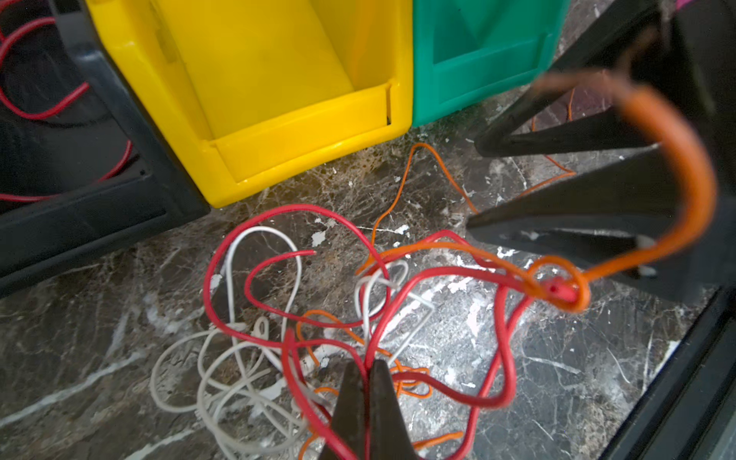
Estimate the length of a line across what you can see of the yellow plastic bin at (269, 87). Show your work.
True span ≈ 12.2 cm
Edge pixels: (142, 103), (411, 103)
Span in the image = 411 − 142 = 269 px
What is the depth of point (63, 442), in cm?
12.2
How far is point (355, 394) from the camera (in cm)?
7.7
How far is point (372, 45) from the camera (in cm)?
14.4
